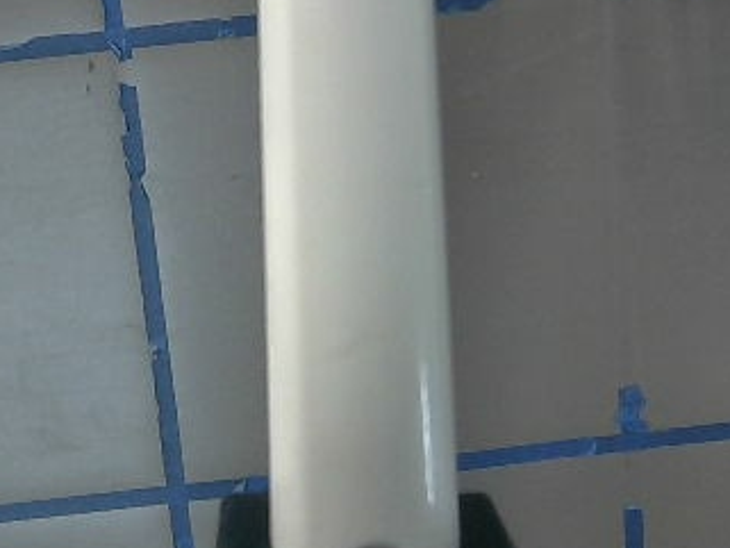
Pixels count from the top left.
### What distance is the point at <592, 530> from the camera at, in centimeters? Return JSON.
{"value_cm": 58.9}

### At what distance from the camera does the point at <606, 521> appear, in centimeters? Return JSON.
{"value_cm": 58.8}

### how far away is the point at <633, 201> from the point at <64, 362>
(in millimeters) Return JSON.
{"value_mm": 299}

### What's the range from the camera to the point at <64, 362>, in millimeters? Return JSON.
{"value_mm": 532}

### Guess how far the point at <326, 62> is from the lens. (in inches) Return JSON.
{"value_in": 5.3}

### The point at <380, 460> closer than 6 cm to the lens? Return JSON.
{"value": false}

